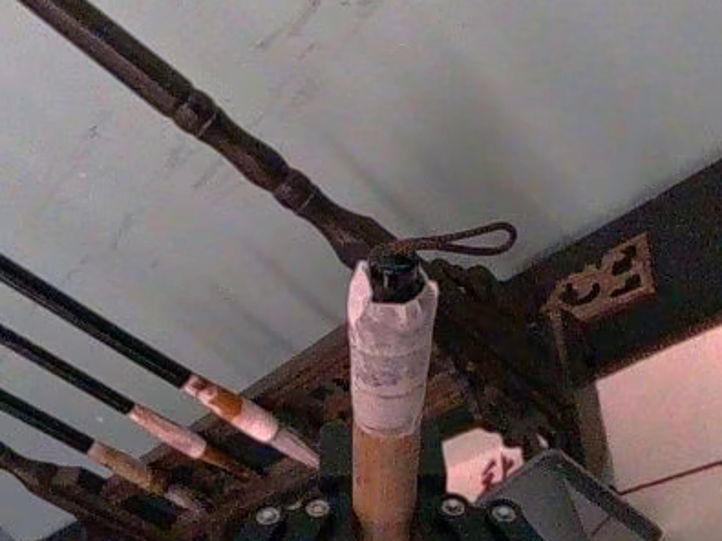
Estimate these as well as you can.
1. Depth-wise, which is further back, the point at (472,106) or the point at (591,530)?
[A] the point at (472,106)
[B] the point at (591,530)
[A]
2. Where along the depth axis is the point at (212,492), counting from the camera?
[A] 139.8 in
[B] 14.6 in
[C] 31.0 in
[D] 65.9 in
[B]
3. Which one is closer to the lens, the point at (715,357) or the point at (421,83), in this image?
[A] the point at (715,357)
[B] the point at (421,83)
[A]
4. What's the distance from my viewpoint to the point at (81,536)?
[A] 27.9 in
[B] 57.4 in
[A]
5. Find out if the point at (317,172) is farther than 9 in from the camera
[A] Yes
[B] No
[A]
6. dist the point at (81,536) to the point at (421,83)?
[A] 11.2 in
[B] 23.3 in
[B]
